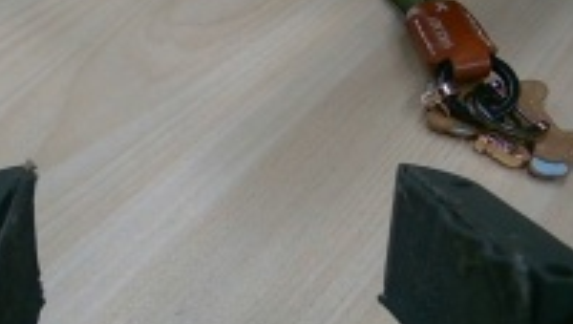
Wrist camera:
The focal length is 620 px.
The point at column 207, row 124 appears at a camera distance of 22.0 cm.
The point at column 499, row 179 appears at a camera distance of 22.8 cm.
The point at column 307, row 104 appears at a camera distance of 23.4 cm.
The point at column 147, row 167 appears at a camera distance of 20.5 cm.
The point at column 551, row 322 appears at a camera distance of 7.6 cm.
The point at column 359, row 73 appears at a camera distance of 24.8 cm.
